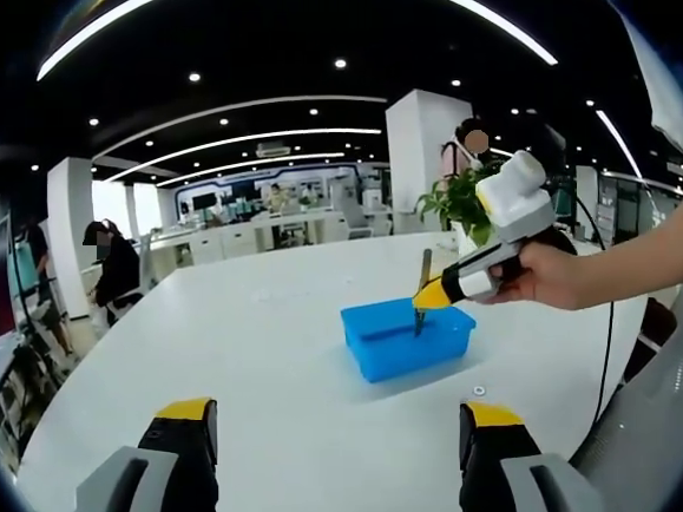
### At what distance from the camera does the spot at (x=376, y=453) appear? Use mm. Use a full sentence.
Along the camera's viewing axis, the spot at (x=376, y=453) is 177 mm out.

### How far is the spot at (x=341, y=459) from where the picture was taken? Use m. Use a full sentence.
The distance between the lens and the spot at (x=341, y=459) is 0.174 m.

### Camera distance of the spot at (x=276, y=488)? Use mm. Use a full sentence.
The camera sees the spot at (x=276, y=488) at a depth of 140 mm.

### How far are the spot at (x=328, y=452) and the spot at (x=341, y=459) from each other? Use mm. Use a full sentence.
The distance of the spot at (x=328, y=452) from the spot at (x=341, y=459) is about 16 mm.

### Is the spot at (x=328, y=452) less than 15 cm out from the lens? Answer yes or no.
No.

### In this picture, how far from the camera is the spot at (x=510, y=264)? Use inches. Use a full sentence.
The range from the camera to the spot at (x=510, y=264) is 7.8 in.

